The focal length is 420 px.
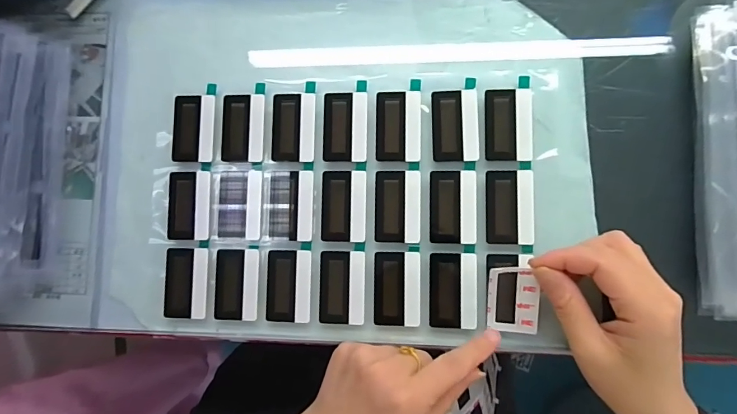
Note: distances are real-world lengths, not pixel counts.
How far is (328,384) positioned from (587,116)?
0.892ft

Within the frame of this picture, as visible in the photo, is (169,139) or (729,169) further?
(169,139)

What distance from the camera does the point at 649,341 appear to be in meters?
0.24

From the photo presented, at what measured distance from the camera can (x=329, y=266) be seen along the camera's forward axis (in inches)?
12.59

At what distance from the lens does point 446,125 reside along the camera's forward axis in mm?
320

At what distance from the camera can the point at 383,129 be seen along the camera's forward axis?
32.5cm

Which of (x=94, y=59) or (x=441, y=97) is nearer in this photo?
(x=441, y=97)

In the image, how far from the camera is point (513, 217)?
1.014ft

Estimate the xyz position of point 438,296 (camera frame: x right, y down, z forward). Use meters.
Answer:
(0.052, 0.066, 0.310)

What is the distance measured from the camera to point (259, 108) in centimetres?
33.8

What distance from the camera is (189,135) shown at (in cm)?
33.9

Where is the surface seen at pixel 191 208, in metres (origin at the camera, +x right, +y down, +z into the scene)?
(-0.140, 0.002, 0.334)

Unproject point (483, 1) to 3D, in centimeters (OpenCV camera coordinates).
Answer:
(9.1, -16.2, 33.4)

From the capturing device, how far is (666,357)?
239 millimetres

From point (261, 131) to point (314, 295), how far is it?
135 millimetres

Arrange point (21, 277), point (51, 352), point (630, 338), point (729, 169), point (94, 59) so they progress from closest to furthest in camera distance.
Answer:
1. point (630, 338)
2. point (729, 169)
3. point (21, 277)
4. point (94, 59)
5. point (51, 352)

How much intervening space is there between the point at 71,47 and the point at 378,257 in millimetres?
313

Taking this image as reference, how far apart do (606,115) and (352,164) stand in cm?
19.3

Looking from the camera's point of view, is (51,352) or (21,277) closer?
(21,277)

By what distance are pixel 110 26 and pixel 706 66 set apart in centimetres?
46.0

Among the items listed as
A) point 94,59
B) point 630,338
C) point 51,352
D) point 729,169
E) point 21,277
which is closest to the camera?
point 630,338

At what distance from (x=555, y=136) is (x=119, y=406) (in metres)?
0.68

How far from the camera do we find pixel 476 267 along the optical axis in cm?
30.9
